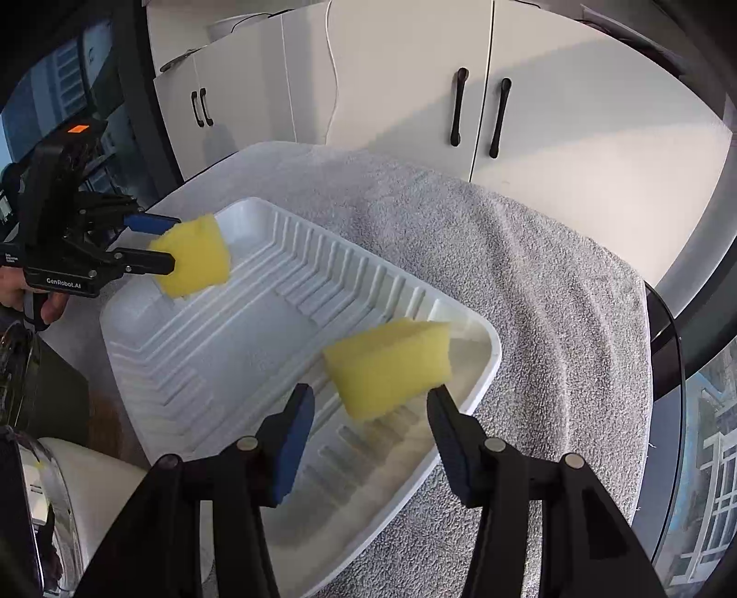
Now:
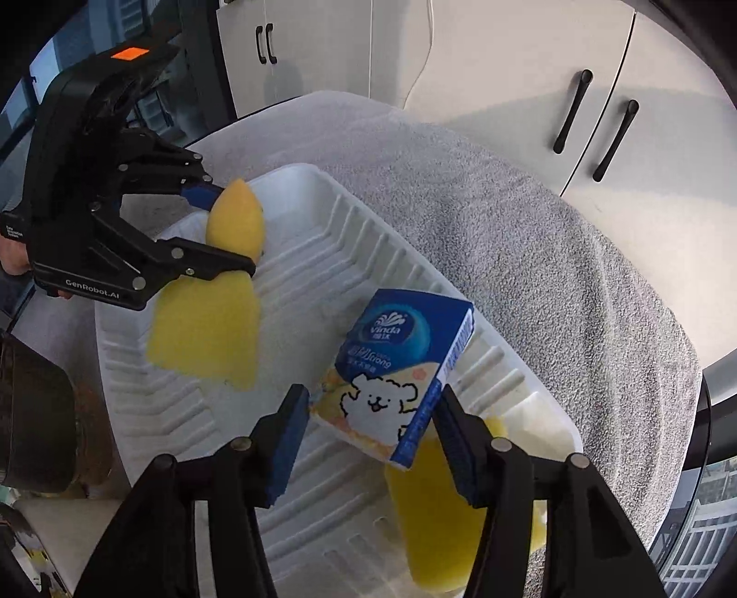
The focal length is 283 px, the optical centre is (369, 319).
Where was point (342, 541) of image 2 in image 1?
[315, 453]
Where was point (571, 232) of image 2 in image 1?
[471, 201]
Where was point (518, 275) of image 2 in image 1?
[423, 239]
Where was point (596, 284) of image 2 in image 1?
[497, 230]
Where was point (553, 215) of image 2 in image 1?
[454, 193]
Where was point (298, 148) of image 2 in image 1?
[241, 191]
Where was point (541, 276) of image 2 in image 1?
[444, 236]
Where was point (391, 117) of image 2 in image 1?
[313, 153]
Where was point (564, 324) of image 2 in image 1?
[470, 263]
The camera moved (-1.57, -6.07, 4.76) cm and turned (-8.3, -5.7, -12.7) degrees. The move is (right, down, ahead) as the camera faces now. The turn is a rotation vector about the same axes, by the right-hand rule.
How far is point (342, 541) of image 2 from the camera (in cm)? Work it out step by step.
Same point in image 1: (315, 453)
Lens distortion: too large to triangulate
Depth by eye ~ 10.5 cm
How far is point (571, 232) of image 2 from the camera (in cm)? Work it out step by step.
Same point in image 1: (471, 201)
Lens distortion: too large to triangulate
Depth by eye ~ 20.6 cm
